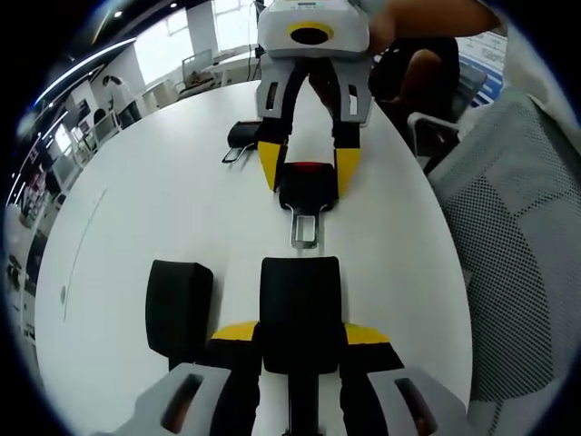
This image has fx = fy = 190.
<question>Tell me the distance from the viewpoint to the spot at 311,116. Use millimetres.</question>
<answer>Depth: 282 mm.</answer>
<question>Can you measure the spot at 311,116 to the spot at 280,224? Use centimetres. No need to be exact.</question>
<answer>22 cm</answer>
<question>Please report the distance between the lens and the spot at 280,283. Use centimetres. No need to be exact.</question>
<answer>Around 11 cm.</answer>
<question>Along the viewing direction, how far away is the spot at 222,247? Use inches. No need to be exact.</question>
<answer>The camera is 6 in from the spot at 222,247.</answer>
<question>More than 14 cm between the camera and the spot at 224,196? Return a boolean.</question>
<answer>true</answer>
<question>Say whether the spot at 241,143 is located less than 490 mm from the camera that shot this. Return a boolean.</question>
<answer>true</answer>
